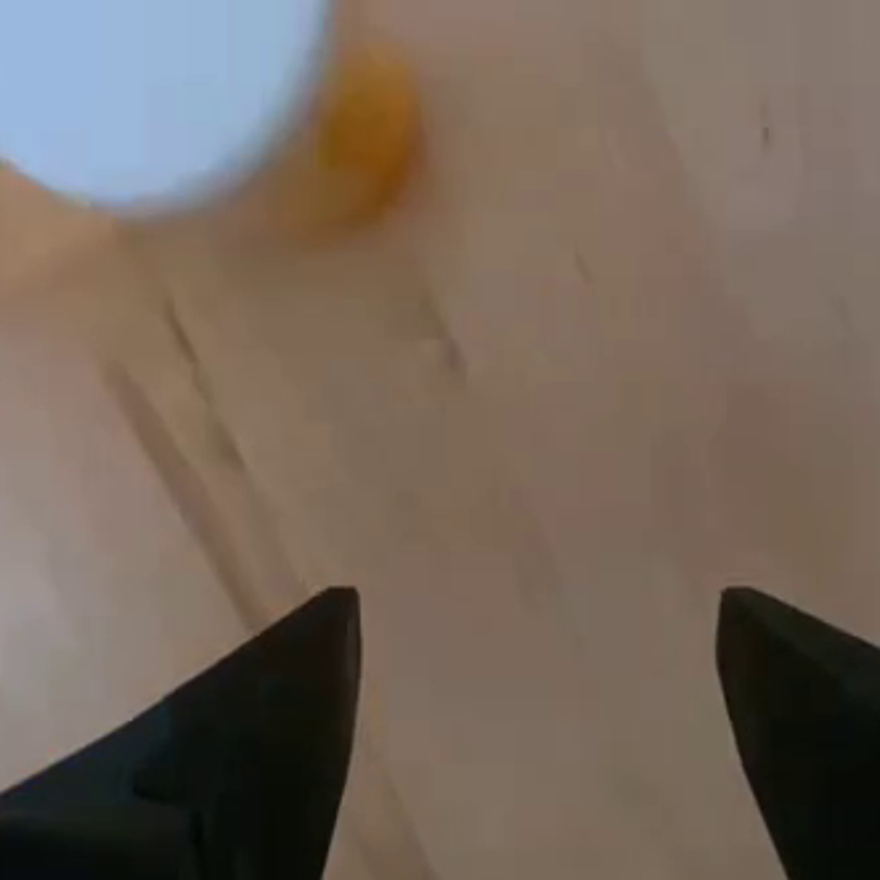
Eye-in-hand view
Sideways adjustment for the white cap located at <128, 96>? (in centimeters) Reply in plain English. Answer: The left/right gap between the gripper fingers and the white cap located at <128, 96> measures 4.5 centimeters left.
